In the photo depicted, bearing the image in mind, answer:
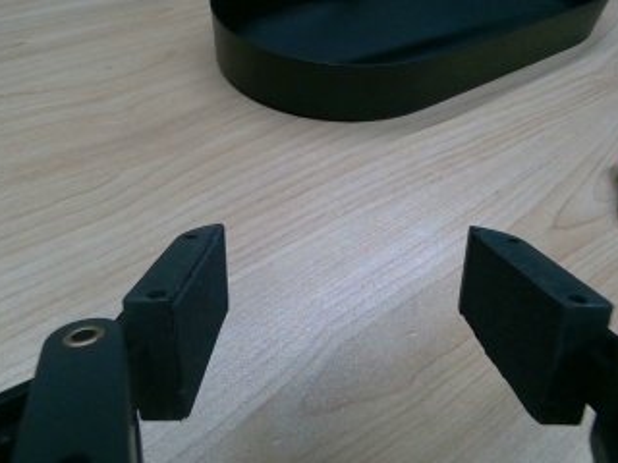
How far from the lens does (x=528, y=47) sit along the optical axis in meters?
0.249

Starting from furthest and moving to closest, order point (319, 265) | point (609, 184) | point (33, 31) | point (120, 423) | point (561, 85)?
point (33, 31) → point (561, 85) → point (609, 184) → point (319, 265) → point (120, 423)

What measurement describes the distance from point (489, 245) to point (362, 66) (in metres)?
0.133

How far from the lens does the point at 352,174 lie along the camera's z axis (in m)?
0.192

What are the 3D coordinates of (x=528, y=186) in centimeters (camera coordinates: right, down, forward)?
(10.0, -2.1, 19.1)

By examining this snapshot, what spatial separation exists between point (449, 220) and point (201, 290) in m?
0.124

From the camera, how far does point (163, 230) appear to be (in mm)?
167

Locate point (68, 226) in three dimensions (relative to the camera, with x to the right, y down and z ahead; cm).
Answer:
(-9.6, -0.2, 16.6)

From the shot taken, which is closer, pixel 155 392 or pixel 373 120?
pixel 155 392

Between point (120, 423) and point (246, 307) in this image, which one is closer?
point (120, 423)

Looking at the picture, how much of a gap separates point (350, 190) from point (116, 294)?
103mm

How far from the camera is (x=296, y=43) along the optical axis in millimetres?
265

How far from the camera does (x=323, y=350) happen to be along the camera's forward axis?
137 mm

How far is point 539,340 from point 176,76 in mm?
232

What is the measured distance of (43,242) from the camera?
16.1 centimetres

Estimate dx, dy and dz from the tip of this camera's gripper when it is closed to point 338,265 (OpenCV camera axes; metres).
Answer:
(0.003, 0.005, 0.046)

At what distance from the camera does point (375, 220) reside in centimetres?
17.4

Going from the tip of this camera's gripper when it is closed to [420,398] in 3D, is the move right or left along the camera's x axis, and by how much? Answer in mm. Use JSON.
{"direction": "right", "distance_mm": 25}

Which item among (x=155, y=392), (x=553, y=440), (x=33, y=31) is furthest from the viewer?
(x=33, y=31)

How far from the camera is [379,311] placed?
14.7 centimetres

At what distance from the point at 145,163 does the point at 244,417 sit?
125 millimetres

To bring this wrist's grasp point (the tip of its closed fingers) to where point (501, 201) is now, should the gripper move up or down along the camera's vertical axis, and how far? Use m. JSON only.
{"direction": "up", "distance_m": 0.021}

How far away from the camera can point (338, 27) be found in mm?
282

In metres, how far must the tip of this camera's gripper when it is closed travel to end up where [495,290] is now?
0.040

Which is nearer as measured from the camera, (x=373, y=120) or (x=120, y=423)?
(x=120, y=423)

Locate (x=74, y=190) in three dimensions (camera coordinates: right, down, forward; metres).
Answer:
(-0.101, -0.018, 0.179)

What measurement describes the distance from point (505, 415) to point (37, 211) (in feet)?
0.617
